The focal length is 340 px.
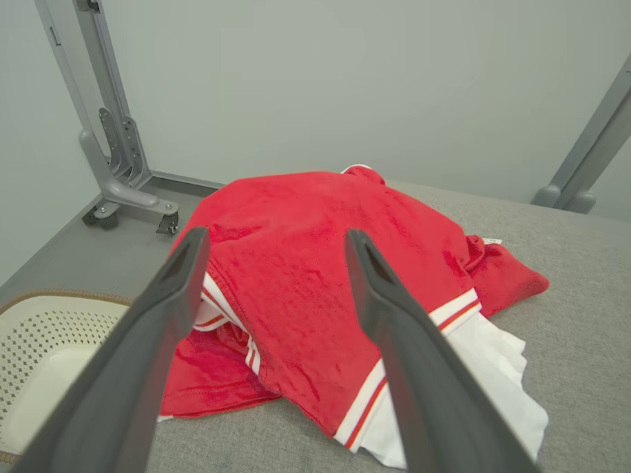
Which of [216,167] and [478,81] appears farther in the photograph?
[216,167]

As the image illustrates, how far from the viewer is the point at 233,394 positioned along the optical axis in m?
0.238

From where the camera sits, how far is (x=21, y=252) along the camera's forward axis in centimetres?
65.5

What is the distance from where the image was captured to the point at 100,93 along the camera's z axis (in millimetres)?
756

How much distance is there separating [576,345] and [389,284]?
291 millimetres

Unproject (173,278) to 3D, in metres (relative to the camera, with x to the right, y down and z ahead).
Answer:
(-0.035, 0.011, 0.080)

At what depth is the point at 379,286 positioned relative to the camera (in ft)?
0.276

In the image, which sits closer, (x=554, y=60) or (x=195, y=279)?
(x=195, y=279)

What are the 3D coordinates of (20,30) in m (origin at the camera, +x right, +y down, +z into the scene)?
(-0.564, -0.399, 0.533)

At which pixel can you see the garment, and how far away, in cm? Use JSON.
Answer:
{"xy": [300, 288], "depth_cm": 22.4}

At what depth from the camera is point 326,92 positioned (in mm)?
674

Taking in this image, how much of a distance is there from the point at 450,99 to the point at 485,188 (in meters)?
0.214

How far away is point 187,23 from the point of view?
626mm

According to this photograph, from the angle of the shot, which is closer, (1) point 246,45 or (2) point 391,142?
(1) point 246,45

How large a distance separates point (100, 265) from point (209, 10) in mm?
617

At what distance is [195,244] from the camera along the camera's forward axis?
9.0 cm

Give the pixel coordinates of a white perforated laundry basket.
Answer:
[25, 356]

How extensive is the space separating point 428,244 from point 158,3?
707mm

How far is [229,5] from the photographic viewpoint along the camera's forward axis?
59.3 centimetres
